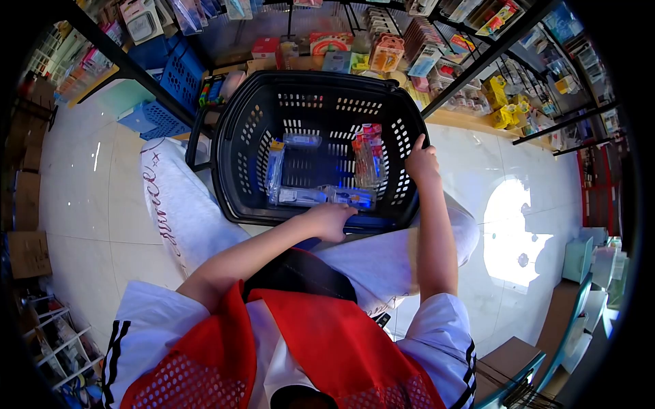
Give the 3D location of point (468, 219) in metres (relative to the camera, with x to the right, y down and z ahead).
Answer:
(0.315, 0.032, 0.347)

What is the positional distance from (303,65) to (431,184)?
2.285 ft

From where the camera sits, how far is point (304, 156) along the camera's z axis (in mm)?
764

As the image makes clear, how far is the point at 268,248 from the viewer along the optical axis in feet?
1.099

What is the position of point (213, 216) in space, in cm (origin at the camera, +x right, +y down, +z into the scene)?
(-20.8, 2.6, 39.2)

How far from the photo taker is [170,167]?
33.1 cm

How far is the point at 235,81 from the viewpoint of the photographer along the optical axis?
60.1cm

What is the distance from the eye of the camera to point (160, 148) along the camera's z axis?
319 millimetres

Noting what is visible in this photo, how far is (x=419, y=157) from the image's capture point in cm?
36.6

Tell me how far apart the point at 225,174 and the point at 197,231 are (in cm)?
13.8

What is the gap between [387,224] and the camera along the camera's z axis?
16.82 inches

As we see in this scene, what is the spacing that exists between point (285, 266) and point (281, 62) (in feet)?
2.466

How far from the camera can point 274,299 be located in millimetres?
217

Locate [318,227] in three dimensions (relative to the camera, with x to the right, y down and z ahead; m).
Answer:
(0.006, 0.041, 0.373)

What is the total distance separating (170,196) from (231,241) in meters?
0.157

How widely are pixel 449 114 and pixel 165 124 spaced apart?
1154 mm

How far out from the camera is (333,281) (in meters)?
0.354
